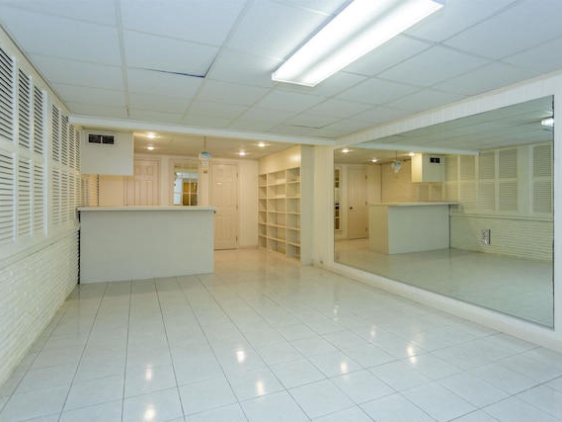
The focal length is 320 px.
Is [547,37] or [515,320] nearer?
[547,37]

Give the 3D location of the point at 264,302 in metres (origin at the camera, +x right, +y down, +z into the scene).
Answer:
(-0.21, 1.15, 3.97)

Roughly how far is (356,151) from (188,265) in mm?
3529

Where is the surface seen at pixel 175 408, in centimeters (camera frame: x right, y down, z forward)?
(-64, 120, 194)

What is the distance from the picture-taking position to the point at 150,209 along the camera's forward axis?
5175 mm

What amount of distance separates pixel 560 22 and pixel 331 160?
13.1 ft

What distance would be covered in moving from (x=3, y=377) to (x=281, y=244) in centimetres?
613

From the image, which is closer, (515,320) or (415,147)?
(515,320)

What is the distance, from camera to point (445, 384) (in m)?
2.16

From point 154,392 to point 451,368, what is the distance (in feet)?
7.01

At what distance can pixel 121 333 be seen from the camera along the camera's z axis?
307 centimetres

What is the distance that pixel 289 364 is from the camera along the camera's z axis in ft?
8.05

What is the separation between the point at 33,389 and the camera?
84.7 inches

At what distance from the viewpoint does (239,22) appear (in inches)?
79.4

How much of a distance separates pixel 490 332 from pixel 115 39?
405 cm

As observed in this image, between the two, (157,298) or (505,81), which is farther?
(157,298)

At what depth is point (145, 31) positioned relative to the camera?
2143mm

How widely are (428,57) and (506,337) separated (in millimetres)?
2594

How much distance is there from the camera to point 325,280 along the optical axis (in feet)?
17.0

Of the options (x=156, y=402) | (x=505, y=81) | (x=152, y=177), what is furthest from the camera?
(x=152, y=177)

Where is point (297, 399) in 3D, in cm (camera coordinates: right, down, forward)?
(11, 119, 201)

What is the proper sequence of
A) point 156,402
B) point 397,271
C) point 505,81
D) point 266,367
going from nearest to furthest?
point 156,402 → point 266,367 → point 505,81 → point 397,271

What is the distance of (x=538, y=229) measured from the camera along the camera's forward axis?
10.7ft
